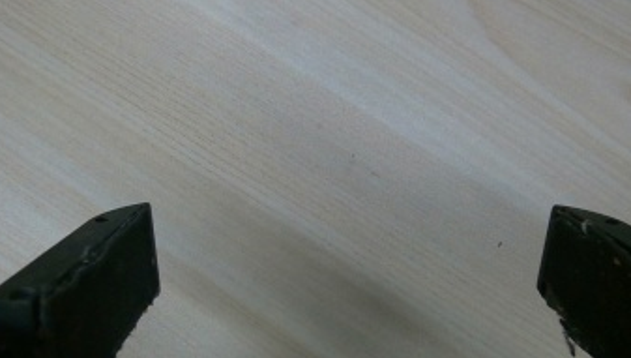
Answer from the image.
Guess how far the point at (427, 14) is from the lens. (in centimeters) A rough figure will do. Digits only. 16
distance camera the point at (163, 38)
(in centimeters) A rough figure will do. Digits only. 16
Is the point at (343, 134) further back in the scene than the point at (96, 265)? Yes
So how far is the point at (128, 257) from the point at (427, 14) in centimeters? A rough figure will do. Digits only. 14
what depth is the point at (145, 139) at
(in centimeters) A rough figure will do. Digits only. 15
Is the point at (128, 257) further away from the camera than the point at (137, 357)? No
